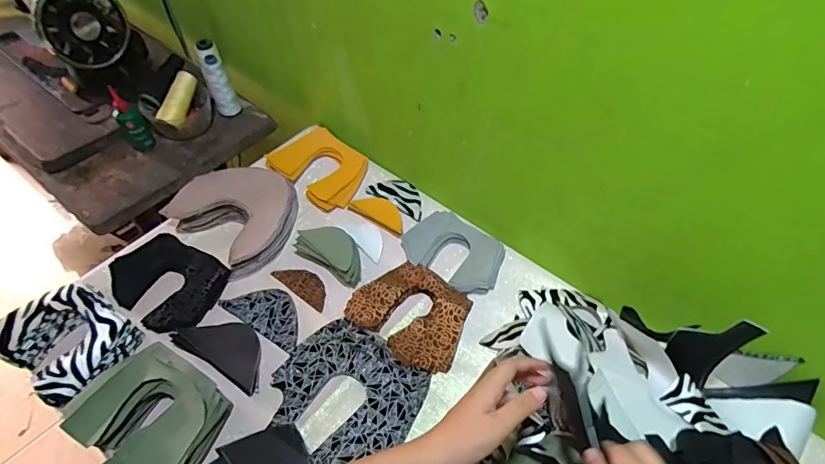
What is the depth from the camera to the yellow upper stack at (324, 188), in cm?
82.3
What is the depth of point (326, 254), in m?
0.696
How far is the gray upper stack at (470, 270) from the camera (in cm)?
73.3
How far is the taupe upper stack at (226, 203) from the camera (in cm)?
74.8
